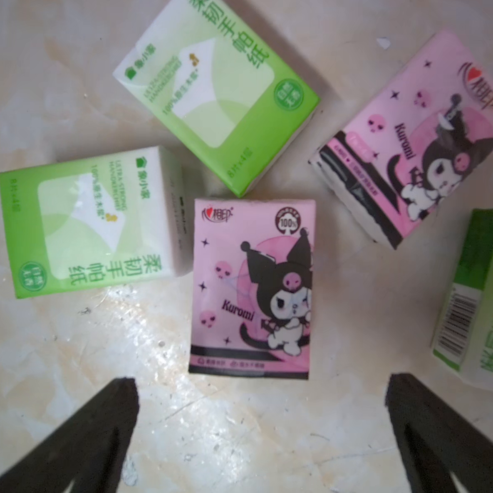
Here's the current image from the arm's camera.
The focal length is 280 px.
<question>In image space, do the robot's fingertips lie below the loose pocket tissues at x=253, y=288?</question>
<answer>Yes.</answer>
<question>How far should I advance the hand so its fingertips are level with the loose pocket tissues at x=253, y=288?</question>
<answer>About 3.6 cm.</answer>
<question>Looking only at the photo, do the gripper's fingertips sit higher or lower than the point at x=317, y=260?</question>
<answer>Lower.</answer>
